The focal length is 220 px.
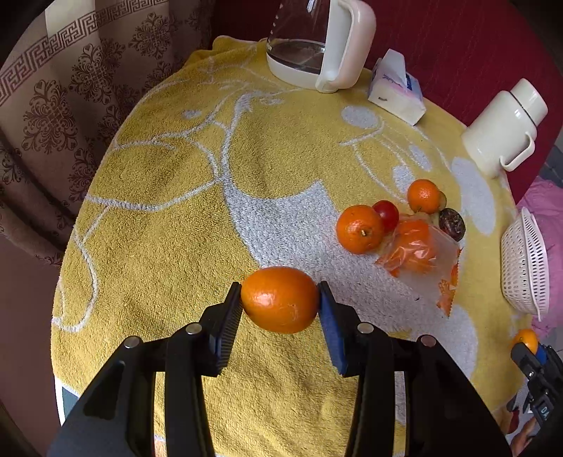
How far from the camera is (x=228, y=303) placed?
9.5cm

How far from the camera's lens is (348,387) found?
0.440ft

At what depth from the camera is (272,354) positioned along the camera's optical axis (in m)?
0.140

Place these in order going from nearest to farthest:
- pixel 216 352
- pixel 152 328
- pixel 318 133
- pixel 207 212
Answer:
pixel 216 352 → pixel 152 328 → pixel 207 212 → pixel 318 133

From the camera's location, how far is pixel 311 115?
0.235m

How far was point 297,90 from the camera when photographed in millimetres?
262

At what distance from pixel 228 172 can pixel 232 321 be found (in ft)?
0.452

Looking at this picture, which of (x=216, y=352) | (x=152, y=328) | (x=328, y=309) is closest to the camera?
(x=216, y=352)

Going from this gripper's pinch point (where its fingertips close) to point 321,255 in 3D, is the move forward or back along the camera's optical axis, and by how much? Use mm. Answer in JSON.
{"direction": "forward", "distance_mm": 44}

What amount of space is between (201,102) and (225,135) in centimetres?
7.9

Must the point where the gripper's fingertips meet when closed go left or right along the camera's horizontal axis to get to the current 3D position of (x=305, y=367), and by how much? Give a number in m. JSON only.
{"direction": "right", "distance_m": 0.020}

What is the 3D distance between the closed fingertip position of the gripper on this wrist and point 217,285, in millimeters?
53

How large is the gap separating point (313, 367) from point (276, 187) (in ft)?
0.512

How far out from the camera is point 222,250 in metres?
0.165

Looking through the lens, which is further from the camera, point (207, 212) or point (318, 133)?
point (318, 133)

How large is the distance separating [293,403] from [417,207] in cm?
21.3

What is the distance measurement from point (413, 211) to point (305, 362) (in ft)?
0.605

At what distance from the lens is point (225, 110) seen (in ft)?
0.703

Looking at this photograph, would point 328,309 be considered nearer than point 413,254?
Yes

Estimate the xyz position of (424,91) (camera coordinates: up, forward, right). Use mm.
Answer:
(536, 552, 552)

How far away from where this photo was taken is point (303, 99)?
0.250 m

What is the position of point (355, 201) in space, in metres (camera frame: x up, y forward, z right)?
(0.030, 0.201, 0.075)

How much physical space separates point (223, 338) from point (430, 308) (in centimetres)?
19.9

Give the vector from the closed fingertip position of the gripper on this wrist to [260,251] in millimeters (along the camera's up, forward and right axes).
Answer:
(20, 39, -15)

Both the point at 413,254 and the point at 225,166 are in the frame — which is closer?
the point at 413,254

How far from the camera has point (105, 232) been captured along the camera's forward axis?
15.0 cm

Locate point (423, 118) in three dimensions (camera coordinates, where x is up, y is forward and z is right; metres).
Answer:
(0.212, 0.297, 0.270)
